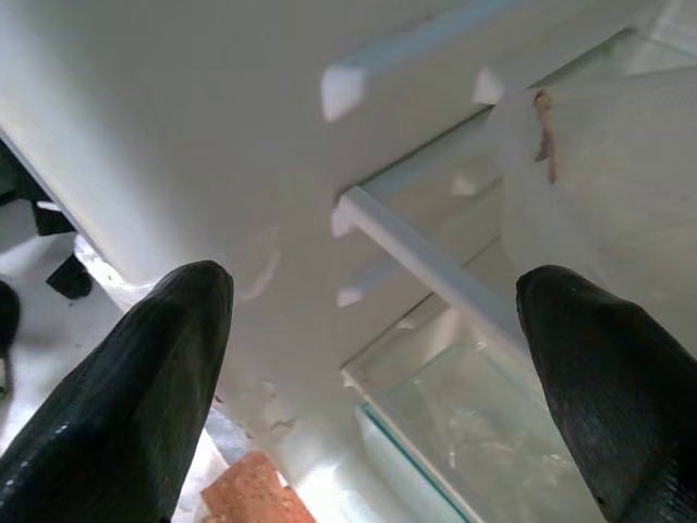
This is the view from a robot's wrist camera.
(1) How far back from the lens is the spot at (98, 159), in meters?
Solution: ~0.113 meters
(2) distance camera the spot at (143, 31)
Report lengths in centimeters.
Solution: ~9.9 centimeters
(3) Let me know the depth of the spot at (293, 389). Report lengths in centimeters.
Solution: ~29.7 centimeters
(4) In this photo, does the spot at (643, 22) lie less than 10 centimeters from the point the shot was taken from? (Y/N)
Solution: N
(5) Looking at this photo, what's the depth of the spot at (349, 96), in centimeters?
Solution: ~15.3 centimeters
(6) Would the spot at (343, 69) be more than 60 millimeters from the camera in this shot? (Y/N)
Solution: Y
